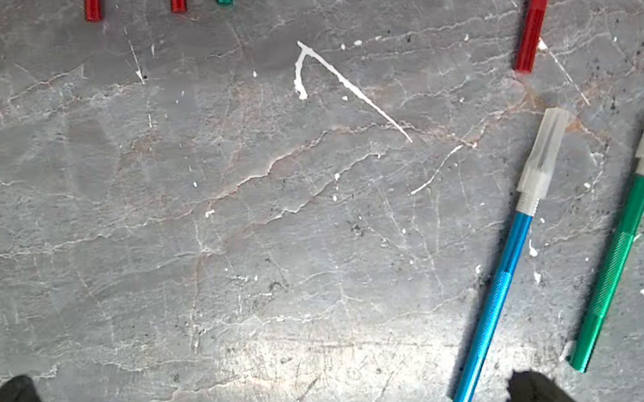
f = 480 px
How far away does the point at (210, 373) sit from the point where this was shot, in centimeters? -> 23.6 cm
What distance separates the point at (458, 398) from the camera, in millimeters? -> 250 mm
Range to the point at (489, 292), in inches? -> 9.8 in
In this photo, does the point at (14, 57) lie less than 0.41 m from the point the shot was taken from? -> yes
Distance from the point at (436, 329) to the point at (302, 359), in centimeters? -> 6.7 cm
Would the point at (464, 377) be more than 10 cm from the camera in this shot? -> yes
